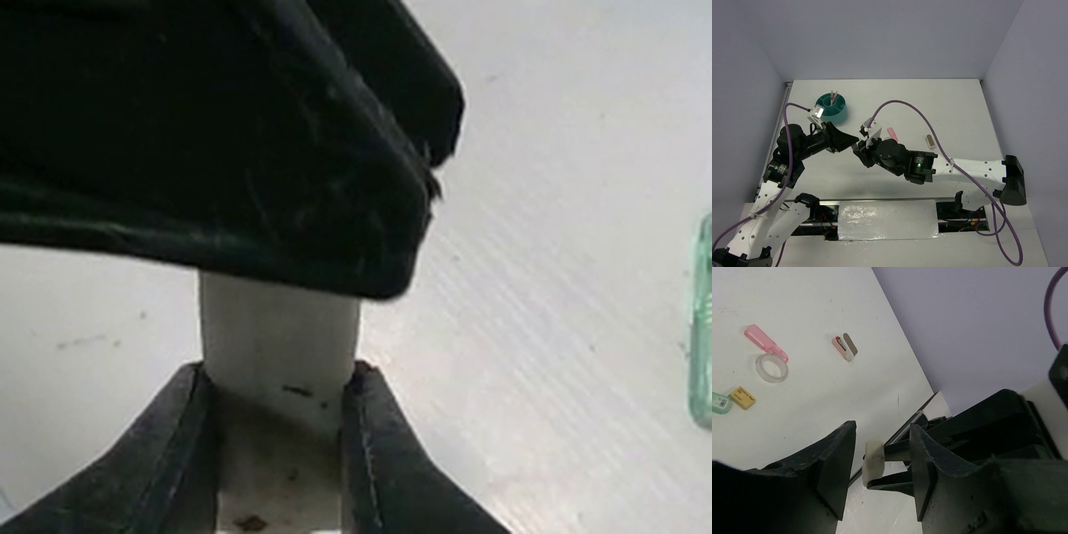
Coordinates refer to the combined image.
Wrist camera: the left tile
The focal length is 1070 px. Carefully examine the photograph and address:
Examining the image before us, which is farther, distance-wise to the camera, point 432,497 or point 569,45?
point 569,45

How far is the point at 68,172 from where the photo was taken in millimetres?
102

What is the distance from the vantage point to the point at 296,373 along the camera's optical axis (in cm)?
13.3

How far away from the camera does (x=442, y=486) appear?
3.94 inches

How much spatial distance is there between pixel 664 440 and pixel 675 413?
11mm

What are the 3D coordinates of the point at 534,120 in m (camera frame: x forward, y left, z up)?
(0.456, -0.076, 0.062)

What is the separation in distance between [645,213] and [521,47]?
0.095m

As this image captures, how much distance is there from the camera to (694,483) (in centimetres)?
38.8

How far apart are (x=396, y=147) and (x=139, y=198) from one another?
2.5cm

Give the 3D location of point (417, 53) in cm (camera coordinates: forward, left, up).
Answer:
(13.4, -0.8, 2.7)

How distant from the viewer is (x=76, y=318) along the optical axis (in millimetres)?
449

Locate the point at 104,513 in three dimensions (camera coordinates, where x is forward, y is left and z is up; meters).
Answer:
(0.091, 0.022, -0.021)

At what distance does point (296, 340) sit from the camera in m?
0.132

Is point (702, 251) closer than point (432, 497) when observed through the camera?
No

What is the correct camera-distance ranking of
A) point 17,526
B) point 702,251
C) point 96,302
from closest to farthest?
point 17,526, point 702,251, point 96,302

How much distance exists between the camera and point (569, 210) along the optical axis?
43.7 cm

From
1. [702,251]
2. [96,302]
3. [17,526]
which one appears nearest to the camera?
[17,526]

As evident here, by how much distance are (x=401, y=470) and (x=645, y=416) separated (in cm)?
31.6

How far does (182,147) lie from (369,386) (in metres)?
0.044

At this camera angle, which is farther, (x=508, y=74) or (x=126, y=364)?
(x=508, y=74)

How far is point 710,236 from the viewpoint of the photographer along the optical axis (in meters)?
0.416

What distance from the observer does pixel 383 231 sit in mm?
103
